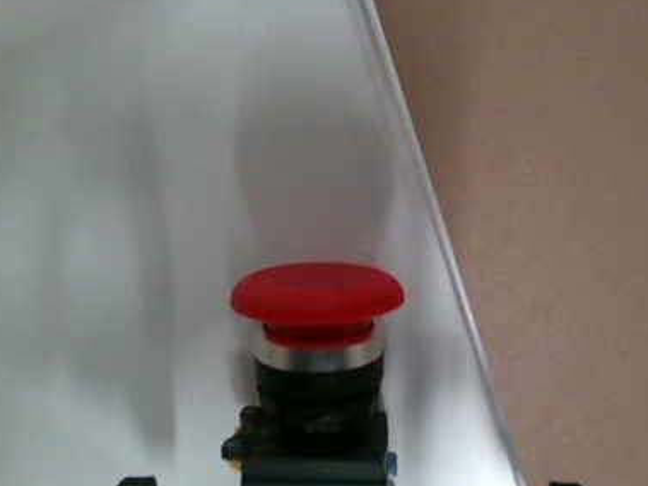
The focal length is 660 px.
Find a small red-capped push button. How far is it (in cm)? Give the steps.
Position in the image: (320, 305)
Endpoints: (231, 305), (399, 305)
Apparent size = 399 - 231 = 168 px
True size ≈ 3.7 cm
Depth = focal length · true size / apparent size = 660 · 3.7 / 168 = 14.5 cm
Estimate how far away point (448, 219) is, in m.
0.318
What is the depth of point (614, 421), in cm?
32.9
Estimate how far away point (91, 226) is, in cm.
16.9
